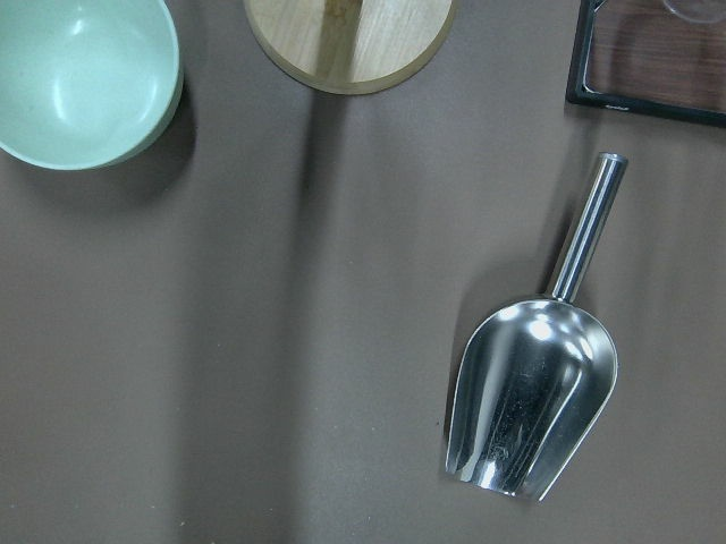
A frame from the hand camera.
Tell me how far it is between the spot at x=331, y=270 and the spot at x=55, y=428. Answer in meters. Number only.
0.230
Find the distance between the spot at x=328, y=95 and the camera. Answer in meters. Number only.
0.371
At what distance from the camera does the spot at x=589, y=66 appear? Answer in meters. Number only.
0.363
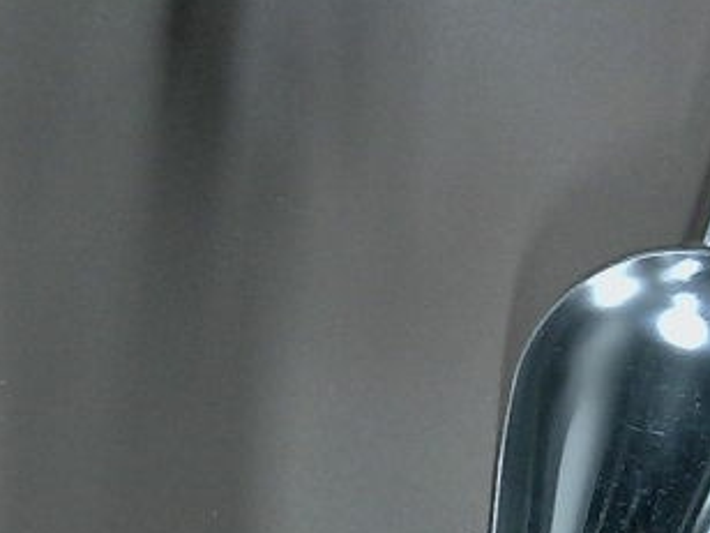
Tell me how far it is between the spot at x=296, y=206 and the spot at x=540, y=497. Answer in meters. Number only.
0.124
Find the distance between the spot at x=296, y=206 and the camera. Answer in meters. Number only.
0.357
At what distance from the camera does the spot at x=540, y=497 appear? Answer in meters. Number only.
0.330
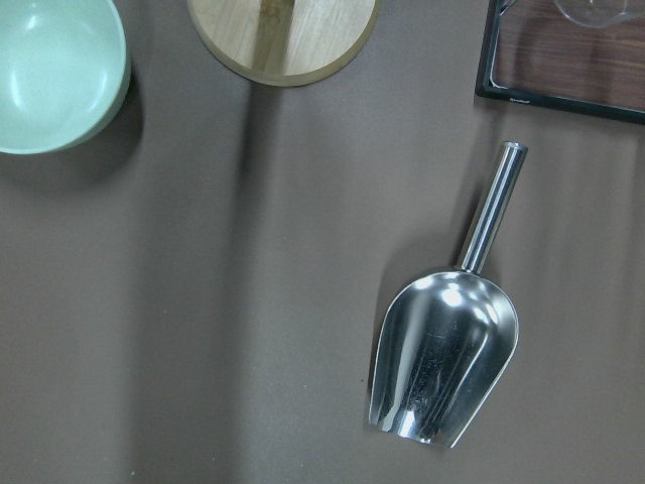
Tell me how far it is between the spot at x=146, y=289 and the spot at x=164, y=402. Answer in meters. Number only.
0.091
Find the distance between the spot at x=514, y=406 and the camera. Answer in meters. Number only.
0.382
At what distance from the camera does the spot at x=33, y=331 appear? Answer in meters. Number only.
0.365
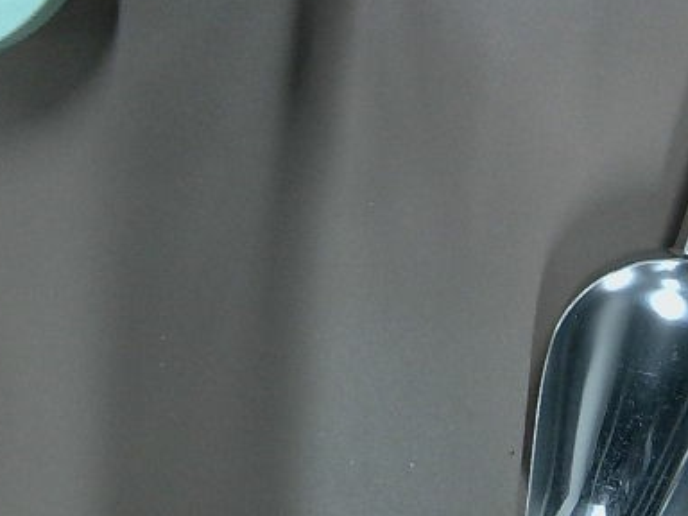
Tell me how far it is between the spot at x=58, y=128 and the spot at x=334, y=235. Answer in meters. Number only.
0.131
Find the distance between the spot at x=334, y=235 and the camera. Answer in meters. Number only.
0.376
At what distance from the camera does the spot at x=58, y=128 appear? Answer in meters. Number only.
0.381
